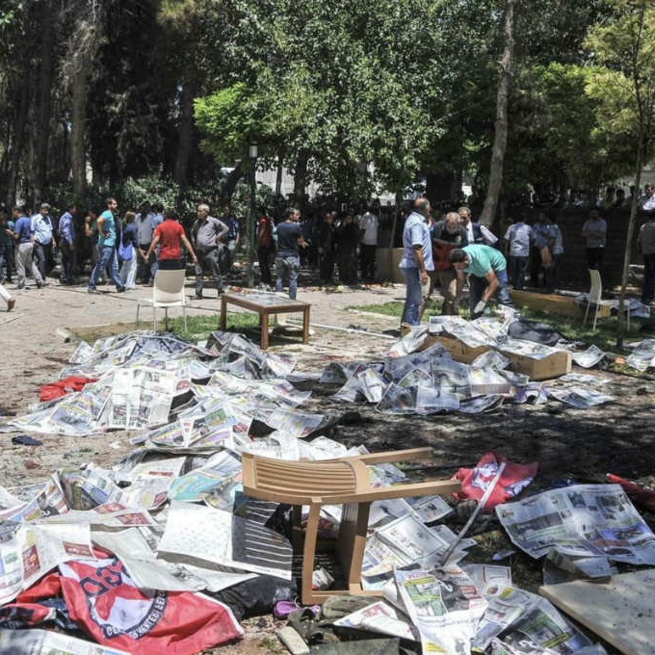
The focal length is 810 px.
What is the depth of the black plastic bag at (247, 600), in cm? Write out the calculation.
Edges: (209, 594), (297, 588)
Actual span ≈ 38.9 cm
Span in pixels = √((297 − 209)² + (594 − 588)²) = 88 px
Depth = focal length × actual span / span in pixels = 810 × 38.9 / 88 = 358.1 cm
